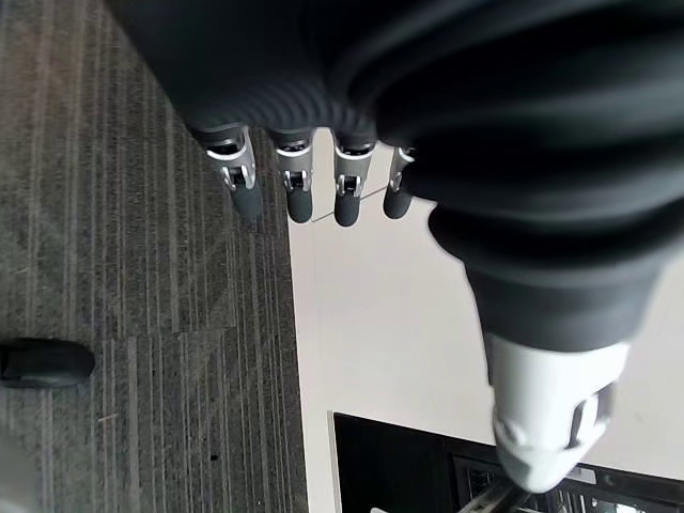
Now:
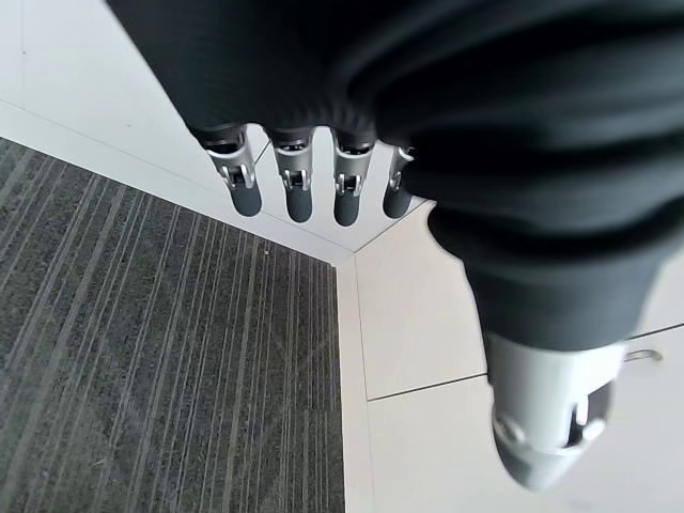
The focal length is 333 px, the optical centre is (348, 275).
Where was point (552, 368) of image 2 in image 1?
on the gripper
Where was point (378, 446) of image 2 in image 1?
[323, 260]
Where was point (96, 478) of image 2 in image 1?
[19, 281]
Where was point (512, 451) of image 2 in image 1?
on the gripper
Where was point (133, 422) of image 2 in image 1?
[46, 231]
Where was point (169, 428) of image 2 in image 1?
[92, 238]
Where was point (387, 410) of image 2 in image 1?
[331, 227]
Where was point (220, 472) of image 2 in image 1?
[161, 281]
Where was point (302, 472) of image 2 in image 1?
[250, 285]
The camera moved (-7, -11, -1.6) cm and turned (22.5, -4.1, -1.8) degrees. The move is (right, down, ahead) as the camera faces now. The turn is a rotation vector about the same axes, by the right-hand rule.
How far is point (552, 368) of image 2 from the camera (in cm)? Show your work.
Same point in image 1: it moves with the camera, so can't triangulate
Estimated depth ≈ 5.8 cm
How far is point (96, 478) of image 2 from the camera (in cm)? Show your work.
Same point in image 1: (19, 281)
Lens distortion: small
Without the rotation = (19, 281) rotated by (-22.5, 4.1, 1.8) degrees = (38, 404)
Parallax in y = 404 − 478 = -74 px
Pixels from centre = 404 − 275 = 129 px
Depth = (focal length × move down − pixels from centre × move ahead) / parallax = (333 × (-11) − 129 × (-1.6)) / (-74) = (-3663 − (-206.4)) / (-74) = -3456.6 / (-74) = 46.7 cm
